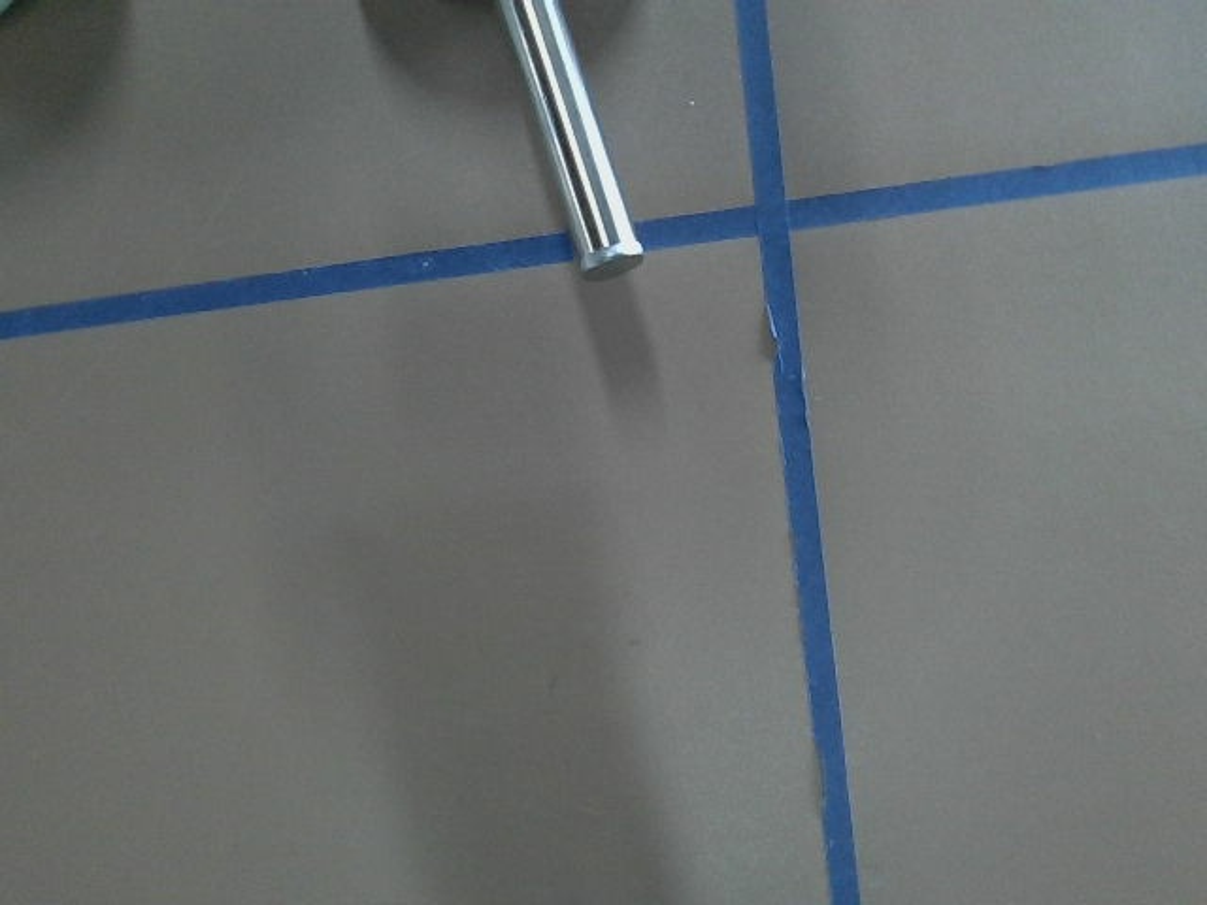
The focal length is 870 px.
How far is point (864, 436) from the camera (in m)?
0.29
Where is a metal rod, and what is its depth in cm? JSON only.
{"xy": [600, 227], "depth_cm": 23.9}
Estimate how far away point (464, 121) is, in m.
0.30
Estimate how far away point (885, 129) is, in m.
0.29
